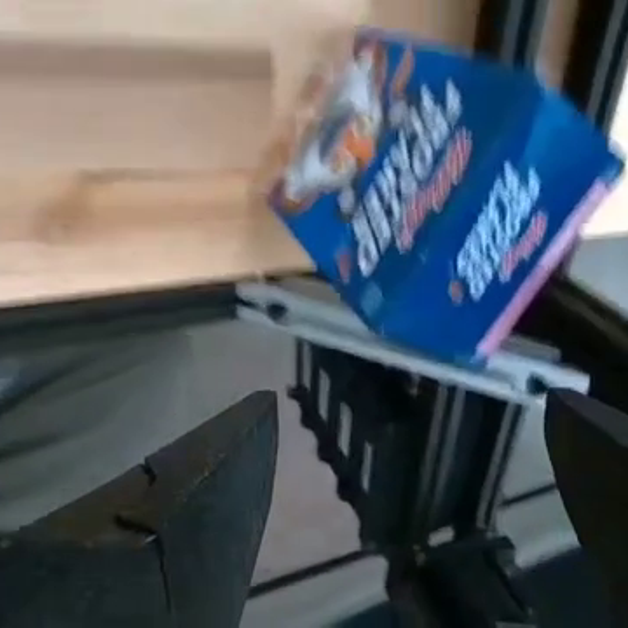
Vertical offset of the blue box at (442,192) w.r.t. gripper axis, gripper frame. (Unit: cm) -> 3.4 up
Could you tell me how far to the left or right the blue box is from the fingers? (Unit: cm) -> 0.8 to the right
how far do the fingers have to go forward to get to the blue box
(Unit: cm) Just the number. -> 4.8
